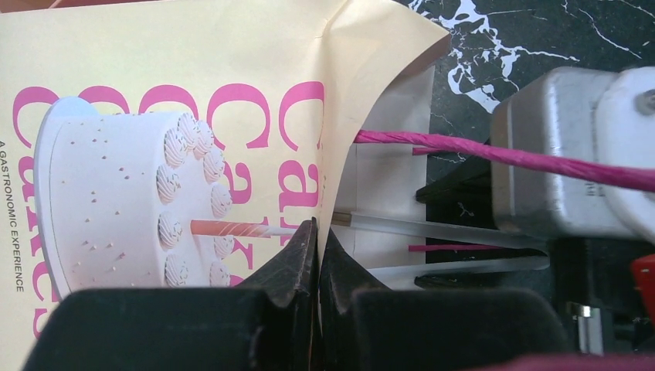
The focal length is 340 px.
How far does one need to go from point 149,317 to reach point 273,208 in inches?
5.32

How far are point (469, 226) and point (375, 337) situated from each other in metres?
0.241

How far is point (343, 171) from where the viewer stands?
10.31 inches

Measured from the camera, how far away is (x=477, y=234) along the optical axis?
245 mm

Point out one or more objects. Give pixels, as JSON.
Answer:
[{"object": "bag", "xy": [154, 77]}]

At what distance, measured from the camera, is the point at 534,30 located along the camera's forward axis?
0.244 m

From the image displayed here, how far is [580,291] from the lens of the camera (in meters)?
0.111

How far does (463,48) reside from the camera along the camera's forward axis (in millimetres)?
252

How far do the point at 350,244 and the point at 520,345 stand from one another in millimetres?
232

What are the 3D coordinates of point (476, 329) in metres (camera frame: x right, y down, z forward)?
(0.015, 0.013, 0.031)

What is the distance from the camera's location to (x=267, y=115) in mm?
171

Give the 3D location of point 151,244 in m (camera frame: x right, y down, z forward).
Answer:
(-0.066, 0.022, 0.128)

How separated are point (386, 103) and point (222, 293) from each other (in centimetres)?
22.2

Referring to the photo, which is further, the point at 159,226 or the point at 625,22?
the point at 625,22

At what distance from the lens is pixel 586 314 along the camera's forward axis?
4.42 inches

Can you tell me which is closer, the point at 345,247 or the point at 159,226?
the point at 159,226

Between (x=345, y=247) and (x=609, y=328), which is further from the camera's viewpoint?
(x=345, y=247)

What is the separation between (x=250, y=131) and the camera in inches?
6.73
